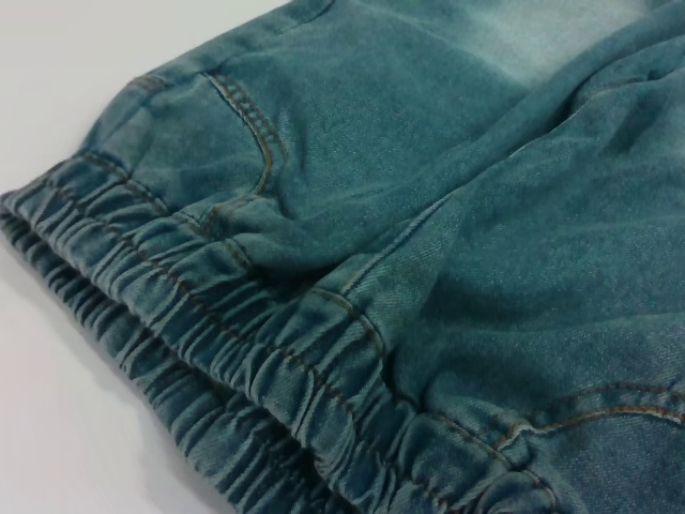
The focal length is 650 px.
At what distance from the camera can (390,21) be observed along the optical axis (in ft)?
1.17

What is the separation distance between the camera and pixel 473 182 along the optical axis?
0.27 m

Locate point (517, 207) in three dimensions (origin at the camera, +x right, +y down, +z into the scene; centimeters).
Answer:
(7.5, -2.2, 27.0)

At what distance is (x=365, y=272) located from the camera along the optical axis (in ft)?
0.75

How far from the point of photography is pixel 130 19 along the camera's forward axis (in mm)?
338

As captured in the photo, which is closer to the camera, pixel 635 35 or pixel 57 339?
pixel 57 339

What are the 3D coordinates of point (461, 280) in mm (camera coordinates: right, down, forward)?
(48, 8, 247)

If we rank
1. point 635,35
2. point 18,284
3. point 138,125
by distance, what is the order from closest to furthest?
point 18,284
point 138,125
point 635,35

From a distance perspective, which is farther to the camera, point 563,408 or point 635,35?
point 635,35

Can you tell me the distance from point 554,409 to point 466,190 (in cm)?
9.3

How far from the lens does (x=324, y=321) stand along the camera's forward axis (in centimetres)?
21.3

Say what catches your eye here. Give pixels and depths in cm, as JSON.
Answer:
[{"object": "gathered waistband", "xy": [268, 376], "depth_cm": 20.2}]

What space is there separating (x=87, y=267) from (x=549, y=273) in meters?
0.17

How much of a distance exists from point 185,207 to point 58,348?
0.07 metres

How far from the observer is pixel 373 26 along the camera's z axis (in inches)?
13.85

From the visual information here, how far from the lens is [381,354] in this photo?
215 mm

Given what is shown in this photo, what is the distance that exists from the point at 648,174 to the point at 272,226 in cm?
17.5

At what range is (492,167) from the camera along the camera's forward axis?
10.79 inches
